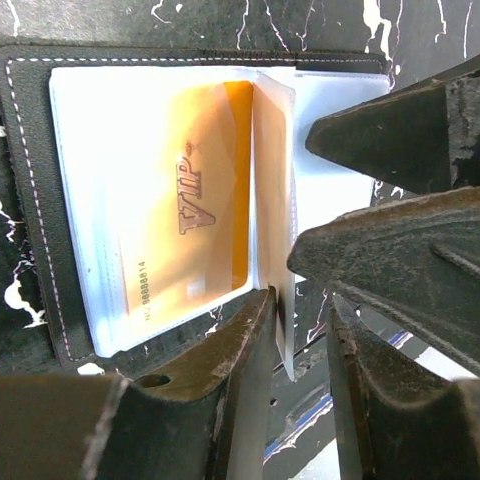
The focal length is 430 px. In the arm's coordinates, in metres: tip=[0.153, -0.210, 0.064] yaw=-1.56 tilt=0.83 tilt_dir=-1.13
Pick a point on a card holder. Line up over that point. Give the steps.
Card holder: pixel (22, 64)
Spot straight below the gripper: (228, 250)
Error right in the picture ≈ -0.049 m
Error up in the picture ≈ 0.076 m
Picture right, in the arm's axes = (cos(yaw), sin(yaw)) = (cos(-1.56), sin(-1.56)) = (0.011, -1.000)
Picture up, in the arm's axes = (-sin(yaw), cos(yaw)) = (1.000, 0.011)
Move = error right × picture right + error up × picture up = -0.049 × (0.011, -1.000) + 0.076 × (1.000, 0.011) = (0.075, 0.050) m
Target = tip + move = (0.153, -0.210) + (0.075, 0.050) = (0.228, -0.160) m
Distance to move = √(0.075² + 0.050²) = 0.090 m
Already lined up (within 0.02 m)? 0.090 ≥ 0.02, so no
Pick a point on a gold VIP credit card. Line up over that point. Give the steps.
Gold VIP credit card: pixel (184, 230)
Spot straight below the gripper: (228, 250)
Error right in the picture ≈ -0.018 m
Error up in the picture ≈ 0.017 m
Picture right, in the arm's axes = (cos(yaw), sin(yaw)) = (cos(-1.56), sin(-1.56)) = (0.011, -1.000)
Picture up, in the arm's axes = (-sin(yaw), cos(yaw)) = (1.000, 0.011)
Move = error right × picture right + error up × picture up = -0.018 × (0.011, -1.000) + 0.017 × (1.000, 0.011) = (0.017, 0.018) m
Target = tip + move = (0.153, -0.210) + (0.017, 0.018) = (0.170, -0.192) m
Distance to move = √(0.017² + 0.018²) = 0.025 m
Already lined up (within 0.02 m)? 0.025 ≥ 0.02, so no
